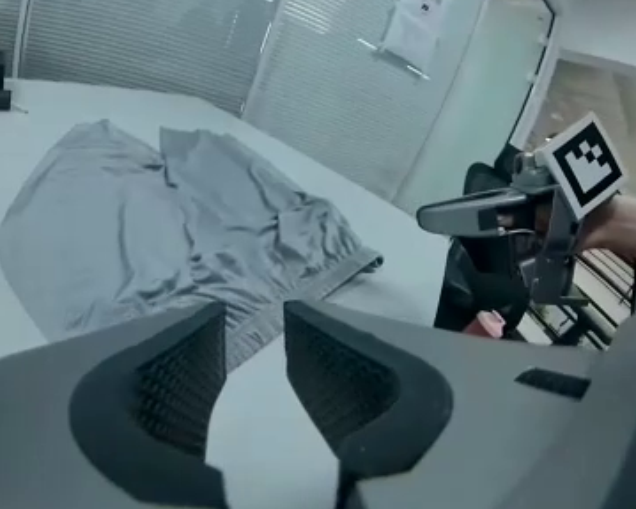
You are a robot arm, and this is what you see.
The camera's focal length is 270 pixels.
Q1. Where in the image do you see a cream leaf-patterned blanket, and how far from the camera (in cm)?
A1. I can't answer that: there isn't a cream leaf-patterned blanket in the photo.

